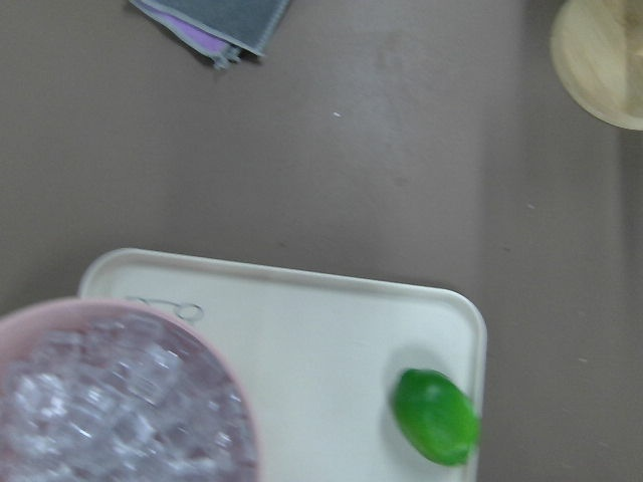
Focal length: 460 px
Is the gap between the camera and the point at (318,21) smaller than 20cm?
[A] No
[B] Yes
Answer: [A]
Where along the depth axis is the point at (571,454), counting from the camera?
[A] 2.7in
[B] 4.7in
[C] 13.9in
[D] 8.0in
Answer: [C]
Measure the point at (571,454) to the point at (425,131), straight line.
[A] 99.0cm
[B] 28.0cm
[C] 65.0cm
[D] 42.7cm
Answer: [B]
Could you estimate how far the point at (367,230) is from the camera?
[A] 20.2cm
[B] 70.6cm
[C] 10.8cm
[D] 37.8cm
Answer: [D]
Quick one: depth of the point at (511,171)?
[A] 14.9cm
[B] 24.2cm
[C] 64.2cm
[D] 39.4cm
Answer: [D]
